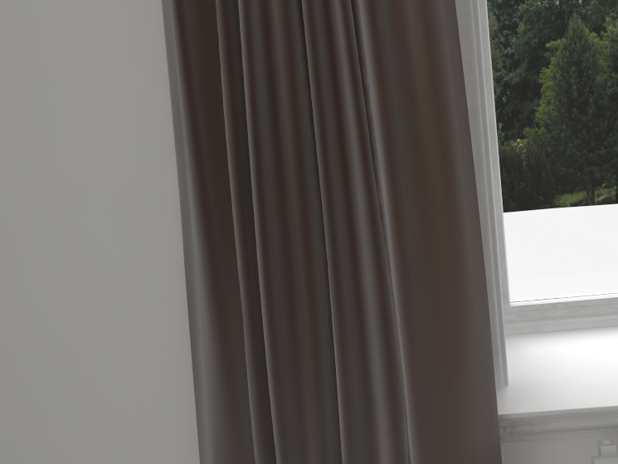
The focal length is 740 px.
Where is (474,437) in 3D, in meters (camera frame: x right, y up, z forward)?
(0.27, -0.34, 1.22)

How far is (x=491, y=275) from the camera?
1.34 m

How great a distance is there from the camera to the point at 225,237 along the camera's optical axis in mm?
1235

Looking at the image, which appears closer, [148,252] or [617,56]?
[148,252]

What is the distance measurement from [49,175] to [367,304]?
24.8 inches

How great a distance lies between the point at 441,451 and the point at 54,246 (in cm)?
78

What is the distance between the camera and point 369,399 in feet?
4.11

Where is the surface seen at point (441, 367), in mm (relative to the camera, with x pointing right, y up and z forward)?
(216, -220, 1202)

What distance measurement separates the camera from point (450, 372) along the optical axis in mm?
1204

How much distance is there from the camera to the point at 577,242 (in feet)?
5.39

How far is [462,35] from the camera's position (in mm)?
1267

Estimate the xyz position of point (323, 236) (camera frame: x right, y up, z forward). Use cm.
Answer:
(2, -1, 123)

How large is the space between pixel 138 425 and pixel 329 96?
2.40 feet

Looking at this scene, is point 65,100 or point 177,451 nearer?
point 65,100

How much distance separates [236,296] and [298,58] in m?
0.41

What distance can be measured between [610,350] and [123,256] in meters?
0.98

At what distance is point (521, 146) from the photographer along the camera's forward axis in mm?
1615

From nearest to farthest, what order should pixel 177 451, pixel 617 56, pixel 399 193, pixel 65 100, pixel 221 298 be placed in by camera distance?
pixel 399 193
pixel 221 298
pixel 65 100
pixel 177 451
pixel 617 56

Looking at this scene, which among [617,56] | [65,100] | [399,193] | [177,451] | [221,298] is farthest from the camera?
[617,56]

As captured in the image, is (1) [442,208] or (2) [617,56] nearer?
(1) [442,208]

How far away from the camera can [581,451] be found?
1356mm

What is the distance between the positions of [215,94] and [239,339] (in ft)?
1.36

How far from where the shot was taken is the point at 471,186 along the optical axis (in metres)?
1.18
